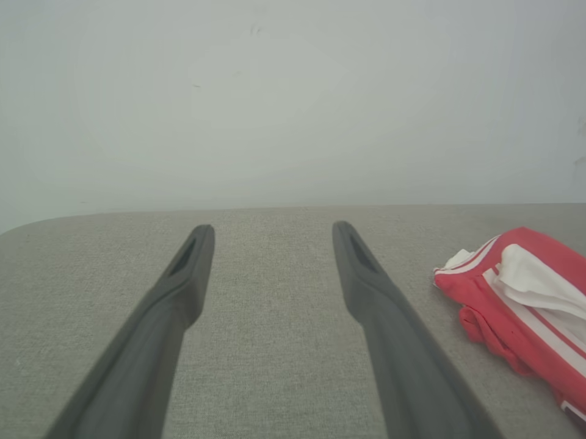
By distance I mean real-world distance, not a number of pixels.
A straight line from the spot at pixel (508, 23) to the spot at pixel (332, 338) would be 63 cm long.
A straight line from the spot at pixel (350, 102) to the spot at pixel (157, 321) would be 56 cm long.
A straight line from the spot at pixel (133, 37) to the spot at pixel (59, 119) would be 21 cm long.
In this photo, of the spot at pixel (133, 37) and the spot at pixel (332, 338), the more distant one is the spot at pixel (133, 37).
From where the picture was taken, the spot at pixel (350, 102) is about 56 cm away.
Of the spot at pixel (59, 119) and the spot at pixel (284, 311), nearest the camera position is the spot at pixel (284, 311).
